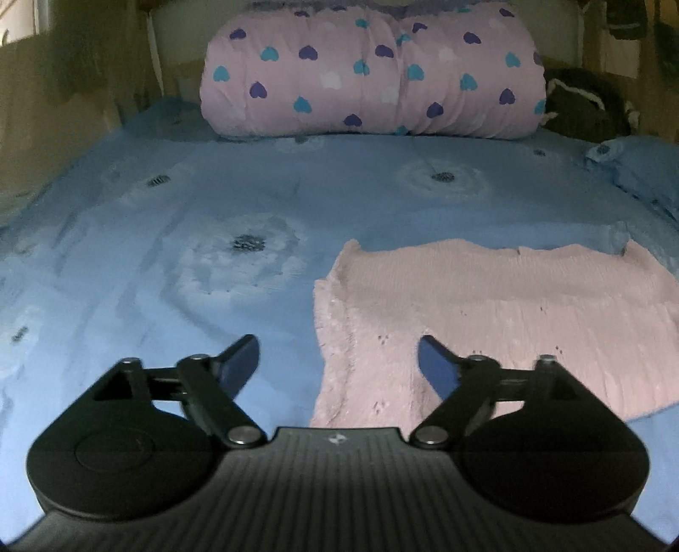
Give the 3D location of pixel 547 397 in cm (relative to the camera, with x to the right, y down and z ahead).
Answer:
(6.0, 3.8, 7.2)

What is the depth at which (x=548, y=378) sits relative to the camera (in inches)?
3.15

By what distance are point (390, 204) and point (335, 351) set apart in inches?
11.09

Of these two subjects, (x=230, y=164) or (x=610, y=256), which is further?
(x=230, y=164)

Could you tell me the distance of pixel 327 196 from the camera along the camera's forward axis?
48.6 centimetres

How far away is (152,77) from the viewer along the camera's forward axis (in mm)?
1051

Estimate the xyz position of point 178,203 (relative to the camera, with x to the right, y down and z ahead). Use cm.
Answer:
(-28.6, -11.1, 50.4)

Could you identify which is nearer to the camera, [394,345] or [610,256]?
[394,345]

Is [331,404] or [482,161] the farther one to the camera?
[482,161]

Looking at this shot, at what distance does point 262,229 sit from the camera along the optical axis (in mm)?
421

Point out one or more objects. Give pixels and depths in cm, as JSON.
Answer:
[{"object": "bed", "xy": [127, 263], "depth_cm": 37.8}, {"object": "small pink garment", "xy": [488, 323], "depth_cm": 24.8}, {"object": "rolled pink quilt", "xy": [374, 72], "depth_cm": 59.1}]

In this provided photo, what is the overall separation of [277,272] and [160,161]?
606 millimetres

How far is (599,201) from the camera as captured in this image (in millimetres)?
452

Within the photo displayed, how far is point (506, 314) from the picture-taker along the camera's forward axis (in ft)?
0.839

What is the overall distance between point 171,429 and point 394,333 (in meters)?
0.194

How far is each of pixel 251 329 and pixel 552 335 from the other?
274mm

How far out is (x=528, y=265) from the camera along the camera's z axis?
0.325m

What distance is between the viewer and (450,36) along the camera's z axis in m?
0.549
